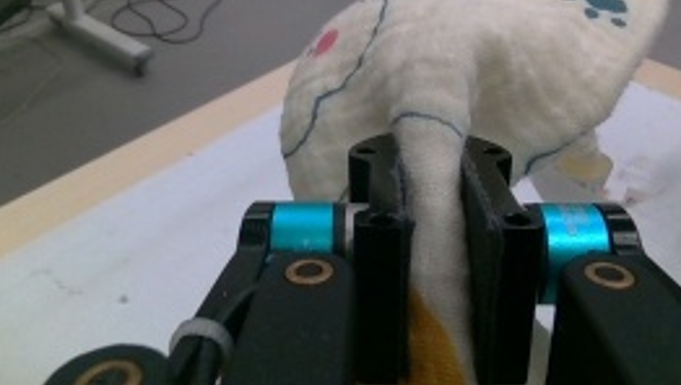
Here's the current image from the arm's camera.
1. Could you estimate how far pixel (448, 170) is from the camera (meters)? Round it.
0.10 m
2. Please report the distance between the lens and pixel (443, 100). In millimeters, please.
104 mm
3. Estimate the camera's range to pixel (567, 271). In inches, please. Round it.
3 in
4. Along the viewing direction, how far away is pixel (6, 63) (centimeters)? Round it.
175 cm
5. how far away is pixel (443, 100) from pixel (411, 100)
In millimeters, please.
6 mm
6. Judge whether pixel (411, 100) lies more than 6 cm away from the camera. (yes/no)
yes
